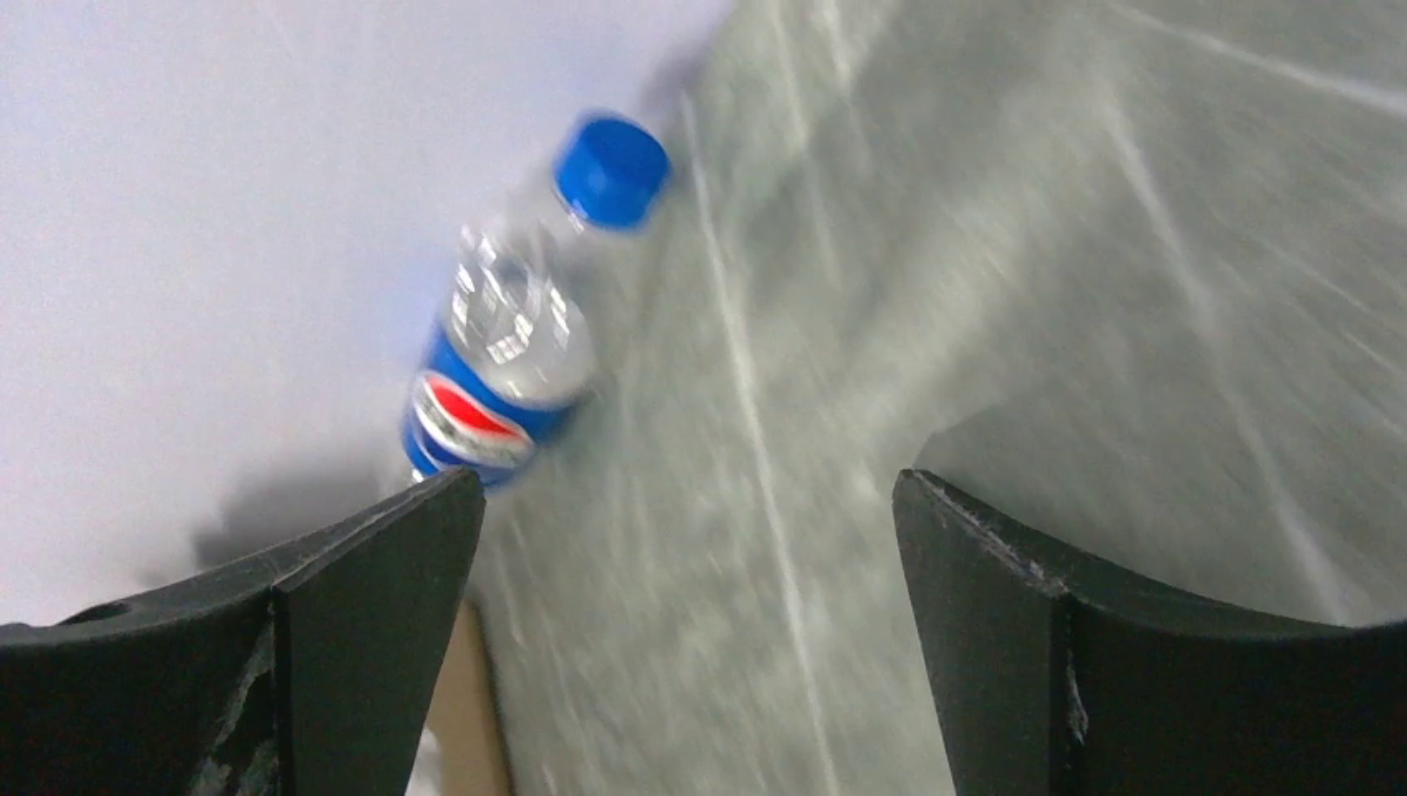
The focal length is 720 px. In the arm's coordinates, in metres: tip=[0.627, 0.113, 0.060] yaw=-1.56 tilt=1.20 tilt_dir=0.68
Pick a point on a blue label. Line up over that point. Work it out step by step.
Blue label: at (472, 430)
Where the gripper would land: (841, 468)
Gap right in the picture ≈ -0.140 m
Gap up in the picture ≈ 0.001 m
Picture right, in the arm's axes = (cos(yaw), sin(yaw)) = (cos(-1.56), sin(-1.56)) = (0.011, -1.000)
Picture up, in the arm's axes = (-sin(yaw), cos(yaw)) = (1.000, 0.011)
Move = gap right × picture right + gap up × picture up = -0.140 × (0.011, -1.000) + 0.001 × (1.000, 0.011) = (-0.001, 0.140) m
Goal = tip + move = (0.627, 0.113) + (-0.001, 0.140) = (0.626, 0.253) m
Distance to move = √((-0.001)² + 0.140²) = 0.140 m
Already lined up (within 0.02 m)? 0.140 ≥ 0.02, so no
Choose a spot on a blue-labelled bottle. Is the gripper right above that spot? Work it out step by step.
Blue-labelled bottle: at (500, 385)
Where the gripper would land: (841, 468)
Gap right in the picture ≈ -0.117 m
Gap up in the picture ≈ 0.017 m
Picture right, in the arm's axes = (cos(yaw), sin(yaw)) = (cos(-1.56), sin(-1.56)) = (0.011, -1.000)
Picture up, in the arm's axes = (-sin(yaw), cos(yaw)) = (1.000, 0.011)
Move = gap right × picture right + gap up × picture up = -0.117 × (0.011, -1.000) + 0.017 × (1.000, 0.011) = (0.016, 0.117) m
Goal = tip + move = (0.627, 0.113) + (0.016, 0.117) = (0.643, 0.230) m
Distance to move = √(0.016² + 0.117²) = 0.118 m
Lined up (within 0.02 m)? 0.118 ≥ 0.02, so no
